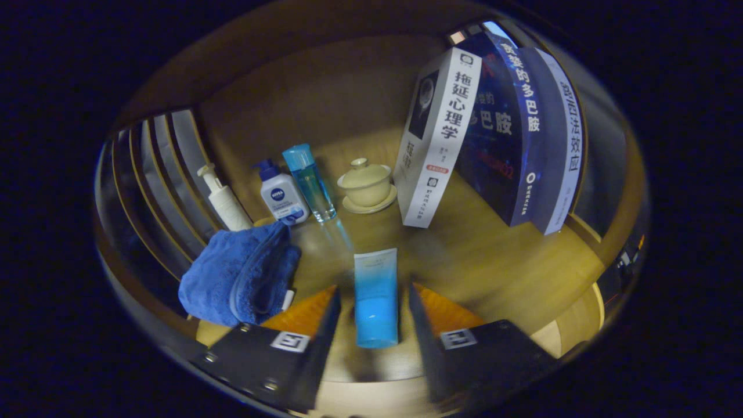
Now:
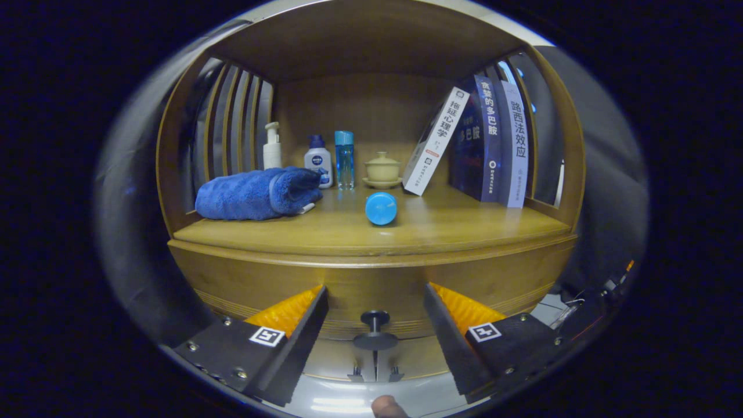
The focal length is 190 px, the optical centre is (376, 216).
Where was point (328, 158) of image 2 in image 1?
[290, 188]
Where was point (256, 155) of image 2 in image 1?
[206, 206]
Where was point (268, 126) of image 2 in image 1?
[201, 172]
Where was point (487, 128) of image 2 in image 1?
[527, 121]
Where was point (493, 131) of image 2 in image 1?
[535, 125]
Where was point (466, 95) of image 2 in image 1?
[478, 60]
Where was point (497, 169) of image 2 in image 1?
[535, 183]
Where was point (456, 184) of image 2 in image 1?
[468, 178]
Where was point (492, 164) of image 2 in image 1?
[530, 177]
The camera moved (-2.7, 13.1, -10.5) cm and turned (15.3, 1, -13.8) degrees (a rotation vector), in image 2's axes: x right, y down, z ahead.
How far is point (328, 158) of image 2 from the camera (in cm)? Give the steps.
Same point in image 1: (290, 188)
Lens distortion: too large to triangulate
Estimated depth ≈ 38.2 cm
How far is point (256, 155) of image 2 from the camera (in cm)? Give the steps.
Same point in image 1: (206, 206)
Lens distortion: too large to triangulate
Estimated depth ≈ 34.8 cm
